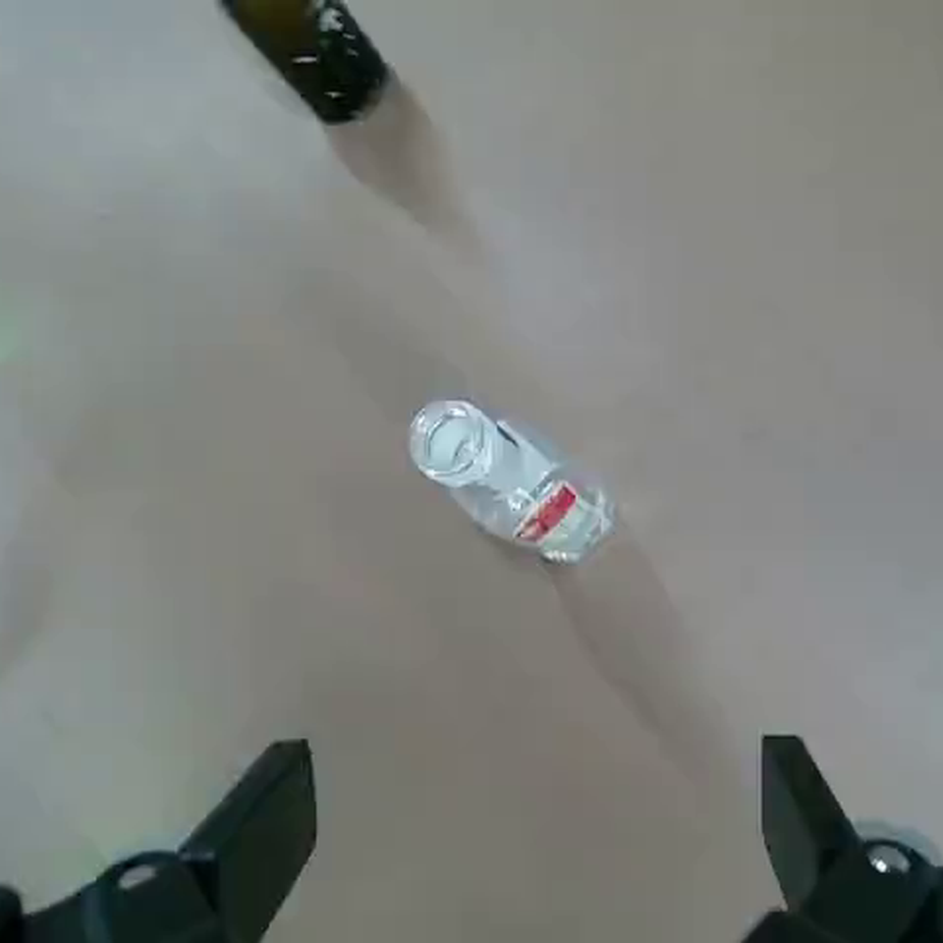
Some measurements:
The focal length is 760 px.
Q: How far is the drink at (519,492) laterally from where the fingertips are? Answer in a sentence.
A: The off-center distance of the drink at (519,492) from the gripper centerline is 29 mm to the left.
Q: Teleop check: in the wrist view, should I jog up or down to line up with the drink at (519,492), and how far? Answer in a sentence.
A: The vertical component of the drink at (519,492)'s offset from the gripper axis, in the wrist image, is 15 mm up.
Q: Ignoring left-right and up-down, how far ahead of the fingers along the approach axis is the drink at (519,492)? Answer in a sentence.
A: Moving straight along its axis, the tool tip reaches the level of the drink at (519,492) after 262 mm.
